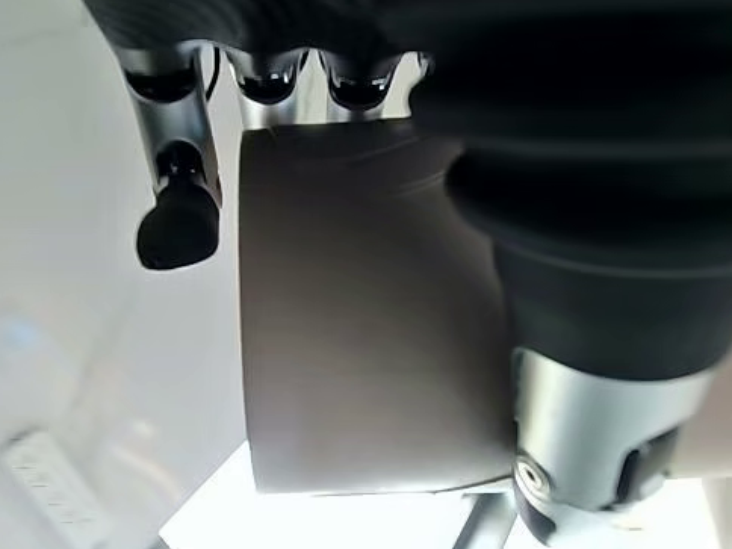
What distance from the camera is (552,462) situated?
0.077 m

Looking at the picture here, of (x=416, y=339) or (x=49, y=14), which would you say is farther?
(x=49, y=14)

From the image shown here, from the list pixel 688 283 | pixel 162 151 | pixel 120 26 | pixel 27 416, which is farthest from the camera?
pixel 27 416

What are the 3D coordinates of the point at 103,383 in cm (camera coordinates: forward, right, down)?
(75.6, -43.0, 17.9)

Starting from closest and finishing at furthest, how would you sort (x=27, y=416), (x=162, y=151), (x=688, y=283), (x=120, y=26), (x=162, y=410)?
(x=688, y=283)
(x=120, y=26)
(x=162, y=151)
(x=27, y=416)
(x=162, y=410)

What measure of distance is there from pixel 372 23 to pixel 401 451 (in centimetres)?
7.2

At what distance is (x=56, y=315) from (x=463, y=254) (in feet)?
2.605

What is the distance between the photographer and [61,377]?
2.331ft

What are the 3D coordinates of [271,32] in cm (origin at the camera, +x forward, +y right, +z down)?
(7.4, -1.5, -3.7)

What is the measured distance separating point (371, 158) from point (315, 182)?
0.012m

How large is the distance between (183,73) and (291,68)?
37mm

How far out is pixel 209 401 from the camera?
91.1 cm

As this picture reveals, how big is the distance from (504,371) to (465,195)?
0.122ft

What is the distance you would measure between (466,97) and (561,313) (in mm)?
30

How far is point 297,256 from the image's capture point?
9.0cm

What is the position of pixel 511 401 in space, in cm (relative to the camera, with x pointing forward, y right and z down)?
(8.5, 2.6, 2.3)

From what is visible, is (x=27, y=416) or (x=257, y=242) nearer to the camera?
(x=257, y=242)

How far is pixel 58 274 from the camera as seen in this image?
2.333 ft

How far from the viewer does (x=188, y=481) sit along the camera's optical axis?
87.1 cm

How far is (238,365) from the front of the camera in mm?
965

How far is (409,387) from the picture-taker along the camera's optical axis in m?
0.085

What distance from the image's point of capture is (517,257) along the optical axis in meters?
0.064
